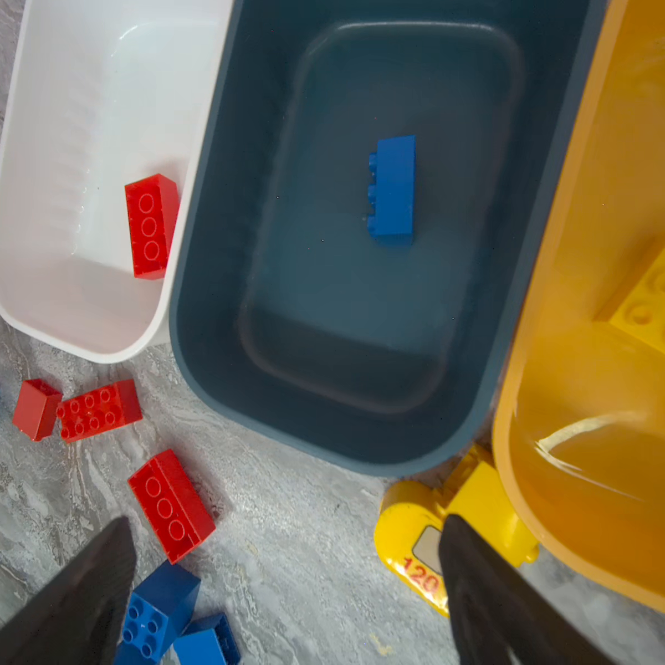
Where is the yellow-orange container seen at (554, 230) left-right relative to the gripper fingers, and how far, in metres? right by 0.107 metres
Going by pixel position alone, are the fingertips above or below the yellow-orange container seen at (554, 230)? below
